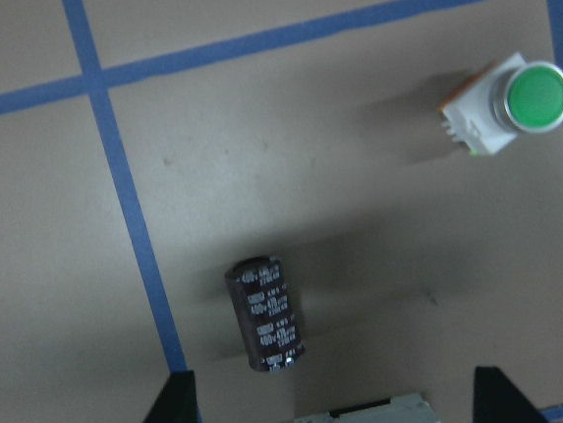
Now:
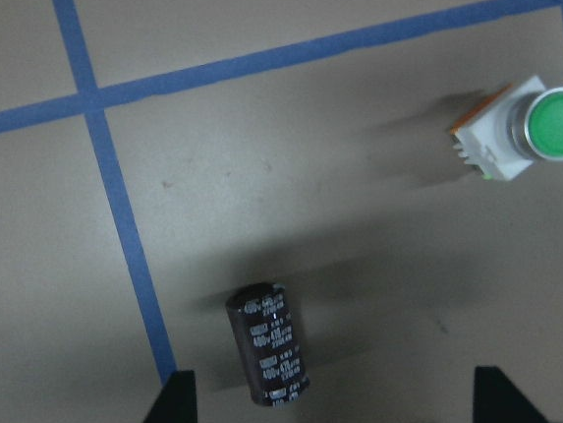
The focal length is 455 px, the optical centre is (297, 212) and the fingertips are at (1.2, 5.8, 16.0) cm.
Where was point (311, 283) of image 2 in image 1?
[308, 261]
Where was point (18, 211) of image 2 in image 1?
[26, 187]
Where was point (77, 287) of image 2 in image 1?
[82, 262]
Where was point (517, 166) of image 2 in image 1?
[500, 140]
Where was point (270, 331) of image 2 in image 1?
[267, 299]
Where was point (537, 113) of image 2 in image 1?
[516, 87]
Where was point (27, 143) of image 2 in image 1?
[33, 122]
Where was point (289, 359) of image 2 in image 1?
[285, 326]
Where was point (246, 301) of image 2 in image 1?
[243, 271]
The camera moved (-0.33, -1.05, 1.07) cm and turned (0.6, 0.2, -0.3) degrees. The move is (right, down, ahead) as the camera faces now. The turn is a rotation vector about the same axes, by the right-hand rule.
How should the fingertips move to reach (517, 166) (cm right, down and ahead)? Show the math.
Match in image 1: (500, 140)
Lens distortion: small
Corrected for the turn = (500, 140) rotated by (-0.6, -0.2, 0.3) degrees = (498, 146)
Parallax in y = 146 − 166 = -20 px
Pixels from centre = 146 − 212 = -66 px
Depth = (focal length × move down − pixels from centre × move ahead) ÷ parallax = (455 × (-1.05) − (-66) × 1.07) ÷ (-20) = (-477.75 − (-70.62)) ÷ (-20) = -407.13 ÷ (-20) = 20.4 cm
Right of the camera = (x − centre x) × depth ÷ focal length = (517 − 297) × 20.4 ÷ 455 = 9.9 cm
Down from the camera = (y − centre y) × depth ÷ focal length = (166 − 212) × 20.4 ÷ 455 = -2.1 cm
Offset = (right, down, depth) − fingertips = (9.9, -2.1, 20.4) − (1.2, 5.8, 16.0) = (8.7, -7.9, 4.4) cm
Is that point where the fingertips would close? no
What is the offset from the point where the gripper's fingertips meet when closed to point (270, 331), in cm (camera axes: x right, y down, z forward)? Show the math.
Match in image 1: (267, 299)
Lens distortion: small
Corrected for the turn = (267, 299) rotated by (-0.6, -0.2, 0.3) degrees = (265, 304)
Parallax in y = 304 − 331 = -27 px
Pixels from centre = 304 − 212 = 92 px
Depth = (focal length × move down − pixels from centre × move ahead) ÷ parallax = (455 × (-1.05) − 92 × 1.07) ÷ (-27) = (-477.75 − 98.44) ÷ (-27) = -576.19 ÷ (-27) = 21.3 cm
Right of the camera = (x − centre x) × depth ÷ focal length = (270 − 297) × 21.3 ÷ 455 = -1.3 cm
Down from the camera = (y − centre y) × depth ÷ focal length = (331 − 212) × 21.3 ÷ 455 = 5.6 cm
Offset = (right, down, depth) − fingertips = (-1.3, 5.6, 21.3) − (1.2, 5.8, 16.0) = (-2.5, -0.2, 5.3) cm
Is that point where the fingertips would close? no
